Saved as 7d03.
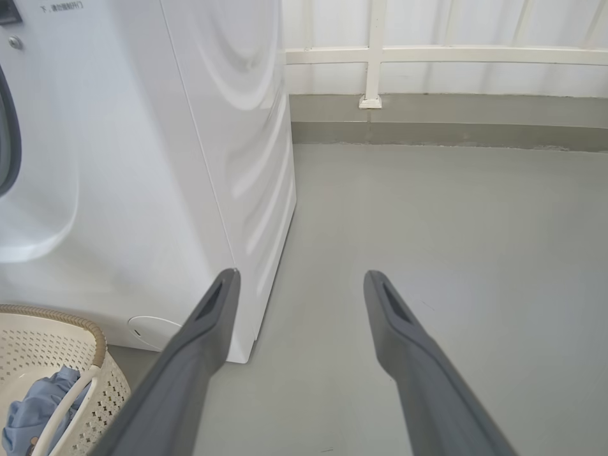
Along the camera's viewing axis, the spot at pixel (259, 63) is 39.5 centimetres out.
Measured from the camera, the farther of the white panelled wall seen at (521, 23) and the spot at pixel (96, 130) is the white panelled wall seen at (521, 23).
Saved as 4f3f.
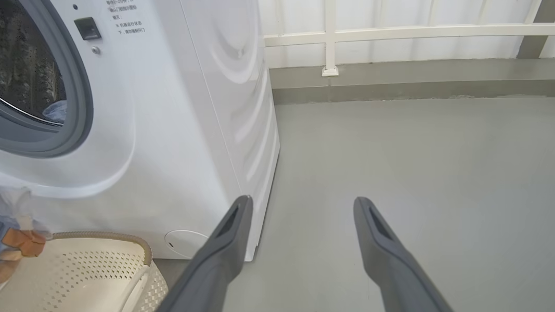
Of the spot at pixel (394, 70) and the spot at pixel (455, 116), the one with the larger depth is the spot at pixel (394, 70).
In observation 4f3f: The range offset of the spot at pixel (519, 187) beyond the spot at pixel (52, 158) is 13.8 centimetres.
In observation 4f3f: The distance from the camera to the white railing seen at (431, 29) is 91.3 centimetres.
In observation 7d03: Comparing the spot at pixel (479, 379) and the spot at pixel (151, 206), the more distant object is the spot at pixel (479, 379).
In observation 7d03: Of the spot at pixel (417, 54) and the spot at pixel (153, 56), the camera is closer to the spot at pixel (153, 56).
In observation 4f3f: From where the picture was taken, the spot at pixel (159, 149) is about 34.3 centimetres away.
